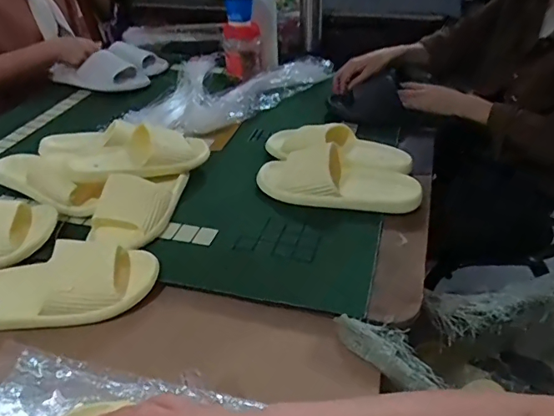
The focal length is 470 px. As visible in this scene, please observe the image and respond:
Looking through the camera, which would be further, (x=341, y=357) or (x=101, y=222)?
(x=101, y=222)

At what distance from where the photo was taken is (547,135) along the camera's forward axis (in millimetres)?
824

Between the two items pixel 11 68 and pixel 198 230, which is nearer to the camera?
pixel 198 230

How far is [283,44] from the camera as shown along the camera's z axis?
1.440m

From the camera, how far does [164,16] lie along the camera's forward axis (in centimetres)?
150.3

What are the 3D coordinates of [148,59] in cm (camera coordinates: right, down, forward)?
(-34.5, -39.9, 127.9)

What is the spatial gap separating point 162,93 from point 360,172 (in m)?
0.508

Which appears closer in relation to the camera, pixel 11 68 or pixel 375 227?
pixel 375 227

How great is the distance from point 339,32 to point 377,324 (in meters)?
0.998

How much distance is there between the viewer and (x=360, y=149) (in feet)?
2.818

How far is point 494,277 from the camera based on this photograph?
1.012 meters

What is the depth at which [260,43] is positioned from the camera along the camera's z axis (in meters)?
1.195

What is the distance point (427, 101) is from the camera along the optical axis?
3.373ft

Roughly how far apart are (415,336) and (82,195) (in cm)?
64.1

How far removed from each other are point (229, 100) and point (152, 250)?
0.502m

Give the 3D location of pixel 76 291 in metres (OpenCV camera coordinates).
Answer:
(-0.247, 0.102, 0.585)

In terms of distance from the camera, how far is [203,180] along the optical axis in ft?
2.753

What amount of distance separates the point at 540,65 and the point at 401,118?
0.285m

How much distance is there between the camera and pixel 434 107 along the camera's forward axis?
40.90 inches

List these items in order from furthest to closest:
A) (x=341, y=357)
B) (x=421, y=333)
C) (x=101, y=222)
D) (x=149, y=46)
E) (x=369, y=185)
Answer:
(x=149, y=46) → (x=421, y=333) → (x=369, y=185) → (x=101, y=222) → (x=341, y=357)

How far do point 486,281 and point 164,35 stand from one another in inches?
48.19

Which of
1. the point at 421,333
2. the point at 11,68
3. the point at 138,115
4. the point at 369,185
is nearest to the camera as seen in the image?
the point at 369,185

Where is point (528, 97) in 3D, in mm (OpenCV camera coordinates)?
(581, -256, 1097)
